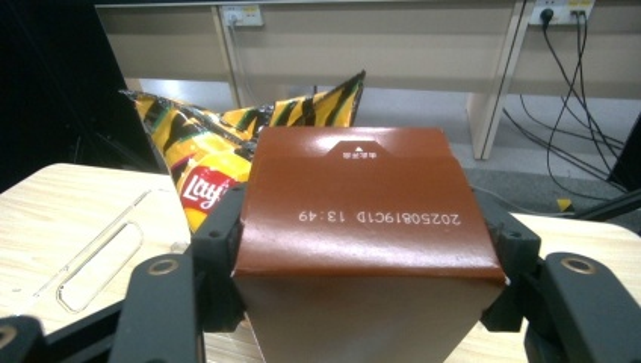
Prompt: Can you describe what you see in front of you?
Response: A brown box with a printed code on its top is right in front of me, between dark gripper fingers. Behind it is a yellow and black snack bag, and a clear plastic piece lies to the left on a light wooden surface. Further back there are panels, power sockets and some black cables.

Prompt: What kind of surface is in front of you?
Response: It is a light wood-coloured tabletop with rounded corners.

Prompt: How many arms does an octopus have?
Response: Eight

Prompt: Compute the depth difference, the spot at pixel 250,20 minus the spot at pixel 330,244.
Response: By about 51.5 inches.

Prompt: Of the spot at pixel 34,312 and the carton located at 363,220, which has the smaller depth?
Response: The carton located at 363,220 is the nearer one.

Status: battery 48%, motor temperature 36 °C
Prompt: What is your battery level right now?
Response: 48%

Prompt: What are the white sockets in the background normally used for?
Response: Plugging in electrical devices

